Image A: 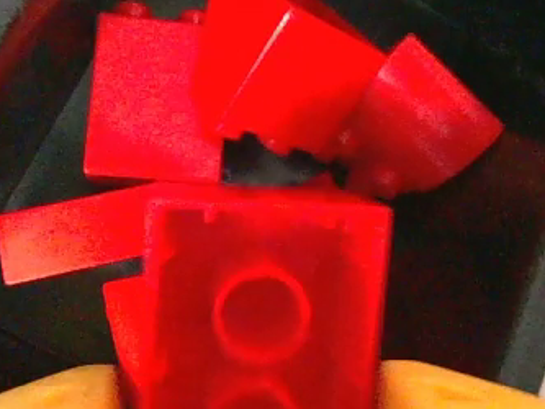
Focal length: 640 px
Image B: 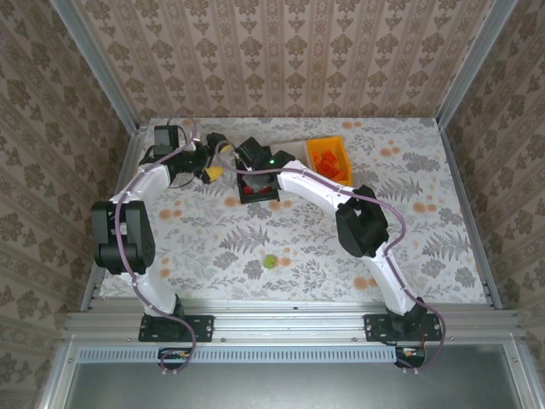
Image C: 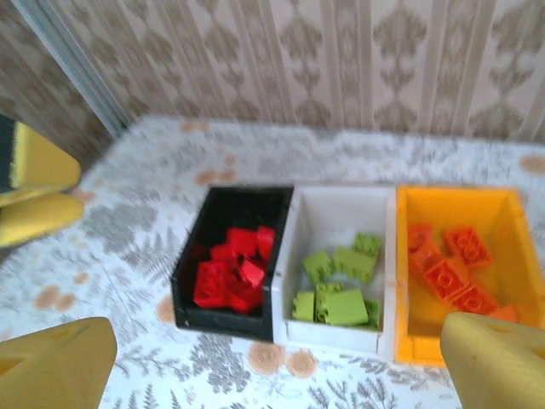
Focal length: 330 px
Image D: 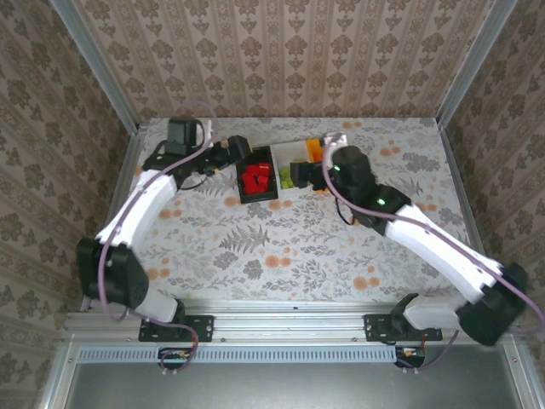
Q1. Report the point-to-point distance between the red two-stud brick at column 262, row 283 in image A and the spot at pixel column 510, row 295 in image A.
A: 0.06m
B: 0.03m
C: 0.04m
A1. A

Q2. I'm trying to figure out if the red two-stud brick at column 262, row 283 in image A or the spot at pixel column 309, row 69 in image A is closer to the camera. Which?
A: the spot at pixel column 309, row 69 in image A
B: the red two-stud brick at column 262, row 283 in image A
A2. B

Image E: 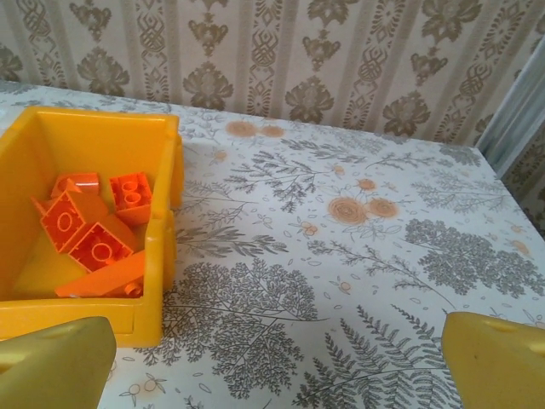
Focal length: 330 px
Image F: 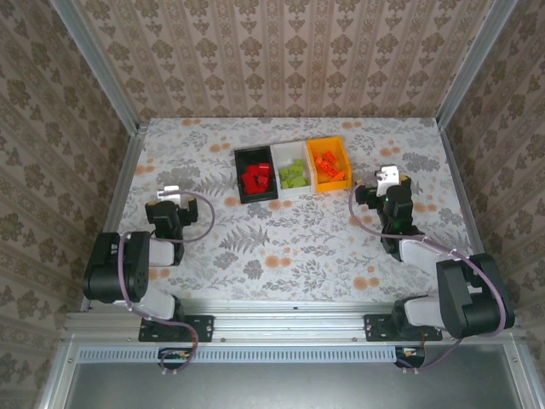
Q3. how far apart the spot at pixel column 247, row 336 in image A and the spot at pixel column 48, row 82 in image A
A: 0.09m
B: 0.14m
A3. A

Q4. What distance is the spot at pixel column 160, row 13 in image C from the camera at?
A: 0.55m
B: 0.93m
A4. A

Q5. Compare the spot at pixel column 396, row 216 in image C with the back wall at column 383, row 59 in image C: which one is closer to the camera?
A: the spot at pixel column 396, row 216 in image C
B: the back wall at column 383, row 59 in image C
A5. A

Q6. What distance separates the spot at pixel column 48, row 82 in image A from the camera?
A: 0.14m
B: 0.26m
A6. A

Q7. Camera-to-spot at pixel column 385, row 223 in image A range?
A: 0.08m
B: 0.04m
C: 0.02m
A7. A

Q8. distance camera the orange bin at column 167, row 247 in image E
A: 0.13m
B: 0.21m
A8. B

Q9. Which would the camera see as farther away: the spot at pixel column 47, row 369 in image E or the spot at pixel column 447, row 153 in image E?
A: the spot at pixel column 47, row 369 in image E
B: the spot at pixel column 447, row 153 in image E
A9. B

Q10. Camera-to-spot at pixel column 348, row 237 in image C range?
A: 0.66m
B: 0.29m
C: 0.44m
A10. C

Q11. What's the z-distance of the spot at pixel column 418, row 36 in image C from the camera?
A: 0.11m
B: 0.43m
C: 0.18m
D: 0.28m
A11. B

